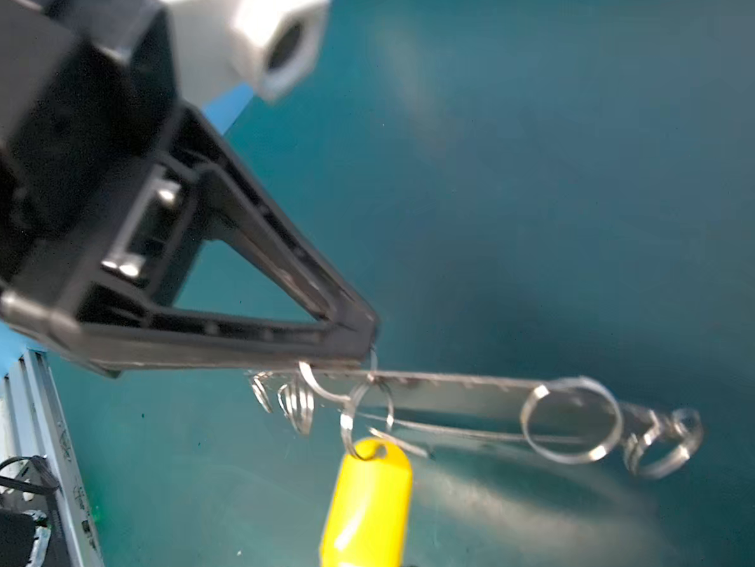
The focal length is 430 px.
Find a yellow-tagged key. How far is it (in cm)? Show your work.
Location: (370, 506)
Edges: (327, 522), (404, 537)
Size in pixels = sqrt((404 - 327)^2 + (537 - 522)^2) = 78 px
Real size ≈ 2.2 cm
Distance = focal length * real size / size in pixels = 430 * 2.2 / 78 = 12.1 cm
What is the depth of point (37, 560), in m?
0.345
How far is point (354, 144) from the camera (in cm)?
41.3
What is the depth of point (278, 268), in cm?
13.1
